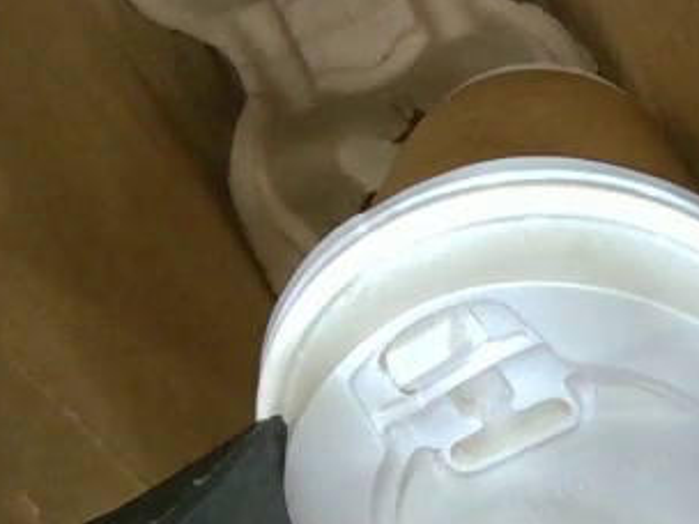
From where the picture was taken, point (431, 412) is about 13.2 centimeters away.
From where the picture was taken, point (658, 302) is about 12.1 centimeters away.
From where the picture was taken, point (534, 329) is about 12.6 centimeters away.
